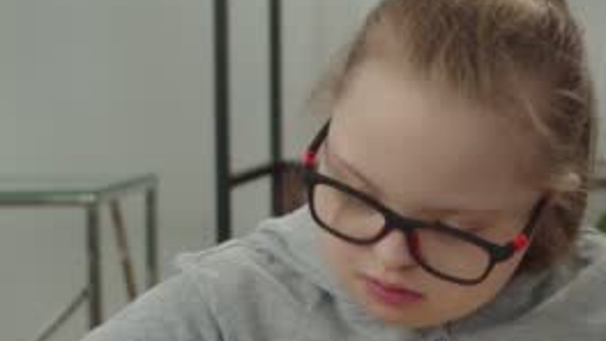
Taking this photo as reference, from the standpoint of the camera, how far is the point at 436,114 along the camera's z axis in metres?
1.00

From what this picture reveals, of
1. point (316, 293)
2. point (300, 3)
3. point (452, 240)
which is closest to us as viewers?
point (452, 240)

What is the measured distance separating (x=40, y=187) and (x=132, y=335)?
1.55m

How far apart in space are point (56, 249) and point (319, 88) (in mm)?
2143

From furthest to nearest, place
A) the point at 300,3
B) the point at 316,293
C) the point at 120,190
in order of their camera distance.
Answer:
the point at 300,3 → the point at 120,190 → the point at 316,293

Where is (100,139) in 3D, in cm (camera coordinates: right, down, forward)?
(-39, -6, 317)

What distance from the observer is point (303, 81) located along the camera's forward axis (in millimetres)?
3128

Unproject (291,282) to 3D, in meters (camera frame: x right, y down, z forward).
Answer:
(-0.01, 0.08, 1.21)

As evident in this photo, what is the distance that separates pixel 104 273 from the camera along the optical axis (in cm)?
319

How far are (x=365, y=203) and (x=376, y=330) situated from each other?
0.23 meters

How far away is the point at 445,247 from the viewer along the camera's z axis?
990 millimetres

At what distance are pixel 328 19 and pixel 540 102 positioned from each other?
2.05 m

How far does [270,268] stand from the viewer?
4.00ft

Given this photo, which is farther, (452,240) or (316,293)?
(316,293)

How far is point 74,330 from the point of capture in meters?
3.25

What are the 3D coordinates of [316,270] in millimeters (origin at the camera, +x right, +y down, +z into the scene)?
(10, 73, 1195)

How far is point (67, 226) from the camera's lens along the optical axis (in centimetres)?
323

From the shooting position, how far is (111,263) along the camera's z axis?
3188mm

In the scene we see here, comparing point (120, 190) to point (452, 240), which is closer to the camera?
point (452, 240)

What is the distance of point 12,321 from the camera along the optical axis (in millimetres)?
3254

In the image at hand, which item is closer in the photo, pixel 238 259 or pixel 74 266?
pixel 238 259

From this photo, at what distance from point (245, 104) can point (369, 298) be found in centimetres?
211

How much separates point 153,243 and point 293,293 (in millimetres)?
1736
